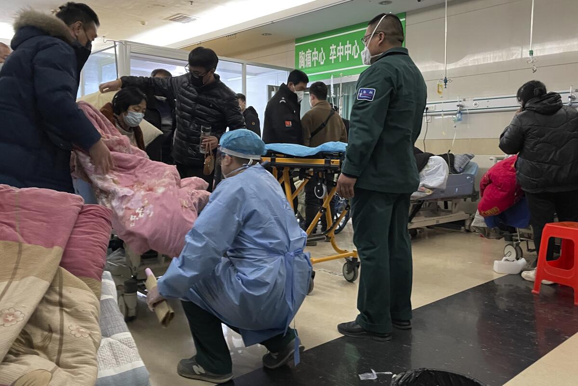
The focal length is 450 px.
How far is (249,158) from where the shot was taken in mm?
1985

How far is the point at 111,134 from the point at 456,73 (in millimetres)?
4943

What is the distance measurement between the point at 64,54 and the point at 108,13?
19.9 feet

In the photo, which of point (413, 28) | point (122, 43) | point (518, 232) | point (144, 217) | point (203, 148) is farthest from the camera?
point (413, 28)

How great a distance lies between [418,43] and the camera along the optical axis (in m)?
6.34

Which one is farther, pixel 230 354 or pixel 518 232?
pixel 518 232

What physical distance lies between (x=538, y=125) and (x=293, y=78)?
7.00 feet

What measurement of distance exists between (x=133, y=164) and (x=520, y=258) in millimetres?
3122

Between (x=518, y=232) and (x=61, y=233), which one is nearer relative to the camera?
(x=61, y=233)

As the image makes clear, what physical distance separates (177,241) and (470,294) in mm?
2121

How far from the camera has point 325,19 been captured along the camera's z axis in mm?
6621

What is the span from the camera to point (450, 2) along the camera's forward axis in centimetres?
591

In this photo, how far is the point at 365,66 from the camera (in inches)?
281

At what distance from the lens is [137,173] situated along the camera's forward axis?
227 cm

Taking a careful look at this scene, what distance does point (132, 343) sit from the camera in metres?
1.18

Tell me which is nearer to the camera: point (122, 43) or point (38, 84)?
point (38, 84)

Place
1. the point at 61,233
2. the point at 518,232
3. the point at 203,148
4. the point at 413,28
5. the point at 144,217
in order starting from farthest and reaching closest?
the point at 413,28 → the point at 518,232 → the point at 203,148 → the point at 144,217 → the point at 61,233

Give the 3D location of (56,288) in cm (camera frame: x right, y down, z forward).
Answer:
(-58, 24, 111)

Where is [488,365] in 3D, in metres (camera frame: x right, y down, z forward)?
(0.91, 0.79, 2.06)

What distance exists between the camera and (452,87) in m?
5.98

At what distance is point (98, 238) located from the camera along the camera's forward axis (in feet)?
4.34

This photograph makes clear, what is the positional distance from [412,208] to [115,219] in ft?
11.4

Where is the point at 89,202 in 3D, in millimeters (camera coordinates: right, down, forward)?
(-1024, 48, 2309)
